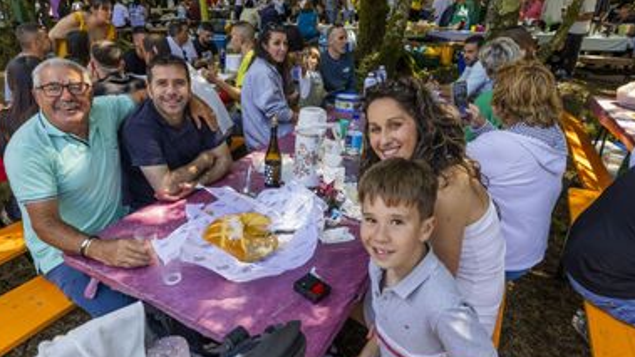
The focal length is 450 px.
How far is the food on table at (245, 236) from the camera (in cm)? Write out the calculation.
Endpoints: (202, 236), (277, 236)
Physical span ≈ 32.9 cm
Span in the image = 277 - 202 = 75 px
Depth = focal length × physical span / span in the image = 450 × 32.9 / 75 = 197.4 cm
